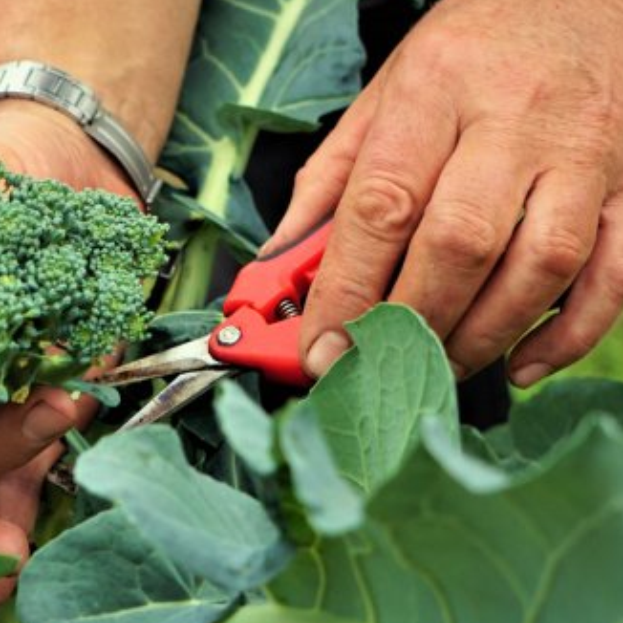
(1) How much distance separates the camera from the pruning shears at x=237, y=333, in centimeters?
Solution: approx. 82.7 cm
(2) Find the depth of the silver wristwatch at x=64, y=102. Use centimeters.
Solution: approx. 91.1 cm
